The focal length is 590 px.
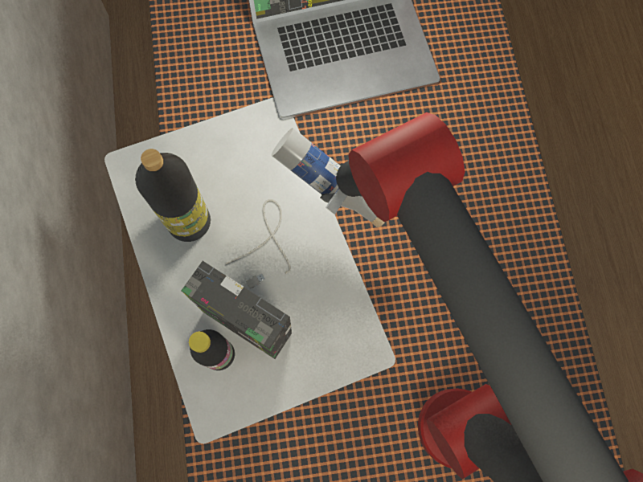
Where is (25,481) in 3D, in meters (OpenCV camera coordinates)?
(-0.582, 0.473, 1.162)

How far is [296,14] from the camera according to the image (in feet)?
4.281

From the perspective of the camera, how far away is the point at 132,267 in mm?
2093

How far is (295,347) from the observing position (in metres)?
1.121

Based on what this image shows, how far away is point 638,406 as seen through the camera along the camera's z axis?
2.022 metres

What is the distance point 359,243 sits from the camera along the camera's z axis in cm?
118.1

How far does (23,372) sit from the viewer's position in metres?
1.216

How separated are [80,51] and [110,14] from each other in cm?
53.9

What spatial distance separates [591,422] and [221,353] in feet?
1.839

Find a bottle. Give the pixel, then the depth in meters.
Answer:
(173, 194), 0.941 meters

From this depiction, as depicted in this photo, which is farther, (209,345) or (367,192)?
(209,345)

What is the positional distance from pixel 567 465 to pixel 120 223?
71.37 inches

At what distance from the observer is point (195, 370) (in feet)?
3.620

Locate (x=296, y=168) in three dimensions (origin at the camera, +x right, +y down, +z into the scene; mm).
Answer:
(-41, -123, 996)

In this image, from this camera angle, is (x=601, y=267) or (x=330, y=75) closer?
(x=330, y=75)

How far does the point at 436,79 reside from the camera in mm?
1274

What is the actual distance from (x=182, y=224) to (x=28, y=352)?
19.39 inches

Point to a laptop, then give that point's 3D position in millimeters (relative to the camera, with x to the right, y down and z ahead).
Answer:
(340, 51), at (41, -411, 1282)

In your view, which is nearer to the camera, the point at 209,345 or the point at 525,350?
the point at 525,350
